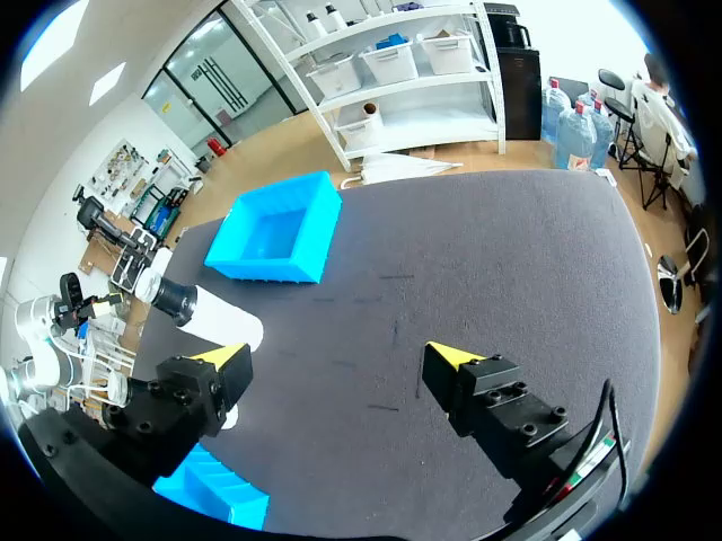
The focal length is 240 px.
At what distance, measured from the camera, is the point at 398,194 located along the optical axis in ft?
1.204

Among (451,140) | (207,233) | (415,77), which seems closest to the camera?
(207,233)

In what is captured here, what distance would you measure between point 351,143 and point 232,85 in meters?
2.771

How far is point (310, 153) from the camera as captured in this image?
2188 mm

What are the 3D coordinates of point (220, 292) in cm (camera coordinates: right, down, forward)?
(-26.5, 6.1, 44.8)

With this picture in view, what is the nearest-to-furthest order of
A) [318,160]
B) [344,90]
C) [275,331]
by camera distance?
[275,331] → [344,90] → [318,160]

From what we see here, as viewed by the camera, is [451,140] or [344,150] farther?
[344,150]

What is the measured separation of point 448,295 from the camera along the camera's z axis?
0.262m

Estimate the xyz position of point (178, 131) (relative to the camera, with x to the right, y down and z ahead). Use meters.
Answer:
(-3.256, -2.560, 3.213)

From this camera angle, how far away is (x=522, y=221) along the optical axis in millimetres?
258

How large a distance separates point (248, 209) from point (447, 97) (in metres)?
1.682

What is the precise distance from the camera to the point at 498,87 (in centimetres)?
81.8

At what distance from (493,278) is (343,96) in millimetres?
1412

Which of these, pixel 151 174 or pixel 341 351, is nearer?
pixel 341 351

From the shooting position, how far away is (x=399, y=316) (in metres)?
0.275

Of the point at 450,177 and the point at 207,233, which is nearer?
the point at 450,177

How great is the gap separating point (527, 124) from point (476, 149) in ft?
1.421

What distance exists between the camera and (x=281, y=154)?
2.483m

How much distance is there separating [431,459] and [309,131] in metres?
2.999

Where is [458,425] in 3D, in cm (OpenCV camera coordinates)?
(4.0, 5.9, 6.5)

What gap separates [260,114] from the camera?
307.3cm

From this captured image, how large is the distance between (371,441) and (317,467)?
81 millimetres

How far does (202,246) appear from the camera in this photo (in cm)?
59.4
